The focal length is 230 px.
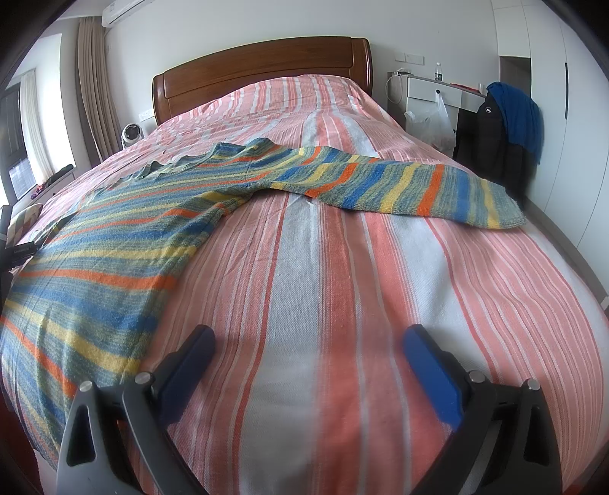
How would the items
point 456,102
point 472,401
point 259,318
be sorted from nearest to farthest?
point 472,401 → point 259,318 → point 456,102

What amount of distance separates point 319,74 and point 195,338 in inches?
65.89

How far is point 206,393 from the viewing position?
0.080 meters

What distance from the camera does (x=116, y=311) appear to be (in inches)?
4.00

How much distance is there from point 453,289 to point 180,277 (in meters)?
0.158

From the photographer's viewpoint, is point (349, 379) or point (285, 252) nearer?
point (349, 379)

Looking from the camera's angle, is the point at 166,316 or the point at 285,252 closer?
the point at 166,316

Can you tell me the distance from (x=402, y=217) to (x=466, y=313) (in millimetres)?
81

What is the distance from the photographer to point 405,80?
1.048 metres

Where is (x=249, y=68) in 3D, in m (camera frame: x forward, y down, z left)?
(1.233, -1.402, 0.421)

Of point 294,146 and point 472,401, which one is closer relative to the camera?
point 472,401

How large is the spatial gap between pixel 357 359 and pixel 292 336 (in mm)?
30

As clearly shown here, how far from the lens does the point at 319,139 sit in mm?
335

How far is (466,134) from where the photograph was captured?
45.18 inches

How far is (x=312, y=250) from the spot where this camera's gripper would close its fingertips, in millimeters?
44

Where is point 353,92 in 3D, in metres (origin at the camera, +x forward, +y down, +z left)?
(1.117, -1.011, -0.277)

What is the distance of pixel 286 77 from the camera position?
117.5 centimetres

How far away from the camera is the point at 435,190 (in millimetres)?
162

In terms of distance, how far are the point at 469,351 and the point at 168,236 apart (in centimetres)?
19.4

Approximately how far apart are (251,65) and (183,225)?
1.780m

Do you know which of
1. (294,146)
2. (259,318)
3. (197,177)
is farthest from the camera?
(294,146)

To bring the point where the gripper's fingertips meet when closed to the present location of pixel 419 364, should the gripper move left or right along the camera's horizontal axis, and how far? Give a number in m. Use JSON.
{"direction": "right", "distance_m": 0.042}

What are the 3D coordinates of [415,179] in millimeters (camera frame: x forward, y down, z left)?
(177, -70, -93)

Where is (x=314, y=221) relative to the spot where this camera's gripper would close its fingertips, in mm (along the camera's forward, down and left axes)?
(28, -64, -4)

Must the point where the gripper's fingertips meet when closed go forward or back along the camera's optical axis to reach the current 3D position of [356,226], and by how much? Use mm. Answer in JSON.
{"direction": "forward", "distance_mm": 25}

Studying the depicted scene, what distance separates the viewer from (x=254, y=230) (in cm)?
15.9

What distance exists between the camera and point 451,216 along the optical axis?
5.46 inches
